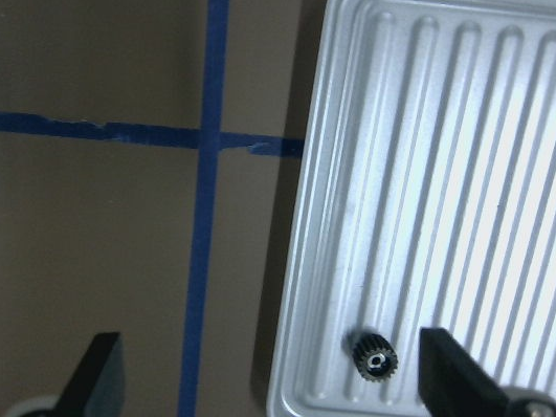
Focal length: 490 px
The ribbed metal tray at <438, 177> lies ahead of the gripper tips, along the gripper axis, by 3.6 inches.
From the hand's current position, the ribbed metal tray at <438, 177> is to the right.
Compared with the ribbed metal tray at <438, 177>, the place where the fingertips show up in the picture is lower.
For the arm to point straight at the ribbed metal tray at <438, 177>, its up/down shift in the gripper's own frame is 1.7 inches up.
